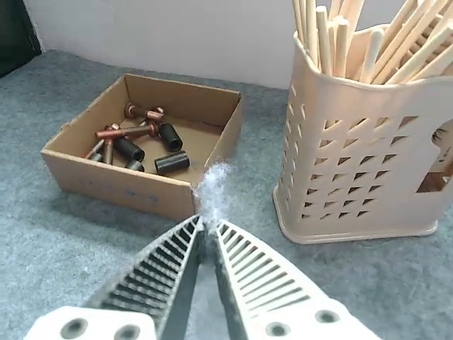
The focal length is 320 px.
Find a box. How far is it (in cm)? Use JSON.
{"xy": [107, 180], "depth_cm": 29.0}
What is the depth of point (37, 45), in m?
0.562
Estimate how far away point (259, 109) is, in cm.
43.0
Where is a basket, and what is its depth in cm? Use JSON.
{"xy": [368, 171], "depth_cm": 22.3}
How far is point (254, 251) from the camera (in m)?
0.111
